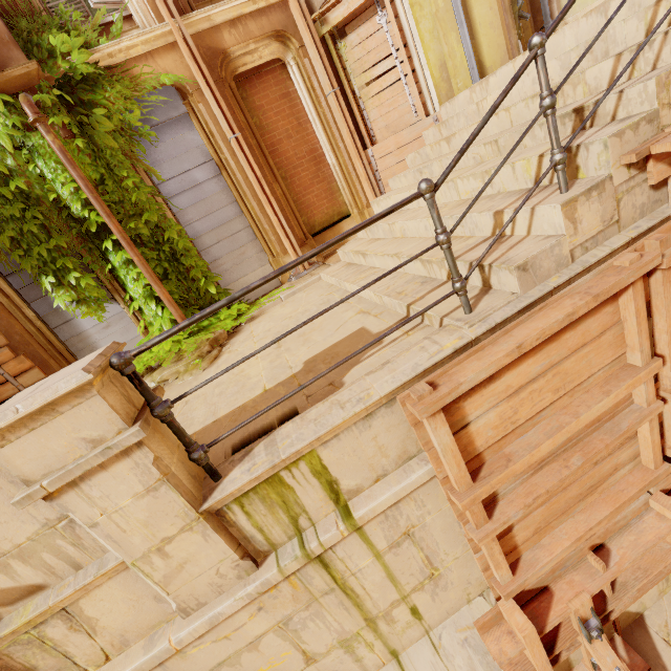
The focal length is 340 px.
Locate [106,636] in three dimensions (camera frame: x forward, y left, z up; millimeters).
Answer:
(2131, 1455, -1914)

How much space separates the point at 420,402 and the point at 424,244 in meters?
2.34

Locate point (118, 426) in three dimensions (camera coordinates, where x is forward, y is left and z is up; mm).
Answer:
(1765, 1139, -477)

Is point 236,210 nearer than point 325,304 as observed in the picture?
No

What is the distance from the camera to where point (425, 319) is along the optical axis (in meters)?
2.94

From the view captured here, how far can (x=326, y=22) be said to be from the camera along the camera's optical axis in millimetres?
6211

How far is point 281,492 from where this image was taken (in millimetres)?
2229

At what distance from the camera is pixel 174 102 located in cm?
602

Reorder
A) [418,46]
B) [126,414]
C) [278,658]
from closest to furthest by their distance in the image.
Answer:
[126,414]
[278,658]
[418,46]

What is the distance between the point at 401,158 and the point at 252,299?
433 cm

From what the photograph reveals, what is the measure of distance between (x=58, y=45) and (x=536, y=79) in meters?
6.71

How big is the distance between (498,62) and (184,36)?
213 inches

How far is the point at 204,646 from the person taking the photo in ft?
7.80

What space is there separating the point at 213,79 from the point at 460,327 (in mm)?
6574

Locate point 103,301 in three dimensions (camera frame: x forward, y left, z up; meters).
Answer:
(5.96, 4.13, 0.61)

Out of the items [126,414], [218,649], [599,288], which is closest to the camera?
[126,414]

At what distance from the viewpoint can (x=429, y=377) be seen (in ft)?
7.06

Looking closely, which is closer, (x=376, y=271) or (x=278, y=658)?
(x=278, y=658)

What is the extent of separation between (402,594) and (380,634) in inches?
16.8

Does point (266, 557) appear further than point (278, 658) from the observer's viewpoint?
No

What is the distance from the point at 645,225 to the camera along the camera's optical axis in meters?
2.51

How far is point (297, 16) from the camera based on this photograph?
6.16 metres

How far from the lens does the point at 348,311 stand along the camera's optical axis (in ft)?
13.6
